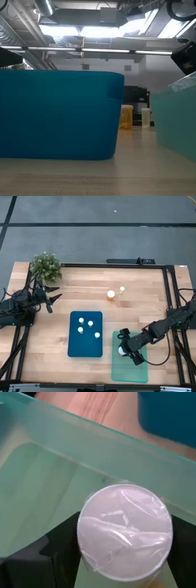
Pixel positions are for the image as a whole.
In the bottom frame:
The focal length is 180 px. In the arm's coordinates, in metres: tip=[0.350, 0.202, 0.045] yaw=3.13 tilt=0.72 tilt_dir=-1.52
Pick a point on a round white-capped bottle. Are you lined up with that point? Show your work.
Round white-capped bottle: pixel (125, 533)
Going straight down, the gripper lands at: (123, 519)
Offset right in the image ~ -0.001 m
Offset up in the image ~ -0.011 m
Image right, in the arm's axes = (cos(yaw), sin(yaw)) = (cos(3.13), sin(3.13)) = (-1.000, 0.012)
Image up, in the arm's axes = (-sin(yaw), cos(yaw)) = (-0.012, -1.000)
Move = offset right * image right + offset up * image up = -0.001 * (-1.000, 0.012) + (-0.011) * (-0.012, -1.000) = (0.001, 0.011) m
New position = tip + move = (0.350, 0.202) + (0.001, 0.011) = (0.351, 0.213) m
Distance to move = sqrt(0.001**2 + 0.011**2) = 0.011 m
Lined up (within 0.02 m)? 0.011 < 0.02, so yes
